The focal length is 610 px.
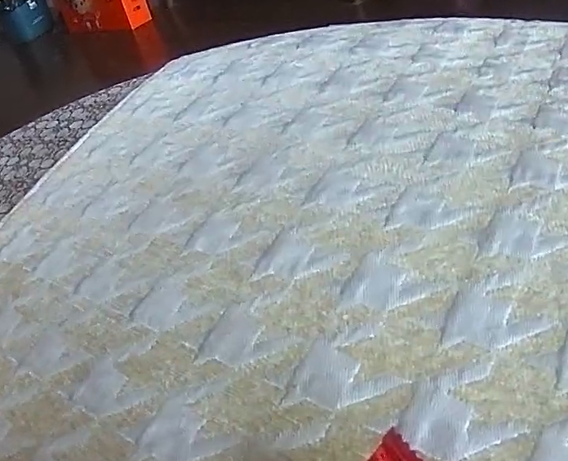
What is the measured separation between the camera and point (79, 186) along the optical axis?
0.359 metres

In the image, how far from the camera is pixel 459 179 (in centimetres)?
26.7

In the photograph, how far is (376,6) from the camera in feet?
5.591

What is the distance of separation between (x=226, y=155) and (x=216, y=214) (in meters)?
0.051

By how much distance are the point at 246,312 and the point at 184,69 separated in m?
0.259

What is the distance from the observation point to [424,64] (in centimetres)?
35.6

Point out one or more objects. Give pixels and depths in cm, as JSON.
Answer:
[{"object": "quilted cover", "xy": [459, 228], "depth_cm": 24.3}]

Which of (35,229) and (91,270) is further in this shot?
(35,229)

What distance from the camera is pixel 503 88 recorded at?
1.045ft

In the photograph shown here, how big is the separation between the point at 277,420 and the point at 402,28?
0.299 meters

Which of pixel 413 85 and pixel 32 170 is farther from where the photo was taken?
pixel 32 170

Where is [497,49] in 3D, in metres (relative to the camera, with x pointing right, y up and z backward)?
(0.128, 0.119, -0.356)

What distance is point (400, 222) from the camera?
0.255m

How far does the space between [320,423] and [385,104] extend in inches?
7.79

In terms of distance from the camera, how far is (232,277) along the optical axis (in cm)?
25.7

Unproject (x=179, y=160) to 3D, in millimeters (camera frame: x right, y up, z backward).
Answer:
(-59, 41, -344)

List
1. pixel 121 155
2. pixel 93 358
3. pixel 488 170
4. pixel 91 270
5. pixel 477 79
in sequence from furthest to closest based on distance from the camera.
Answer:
pixel 121 155, pixel 477 79, pixel 91 270, pixel 488 170, pixel 93 358

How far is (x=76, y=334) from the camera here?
26.0 centimetres
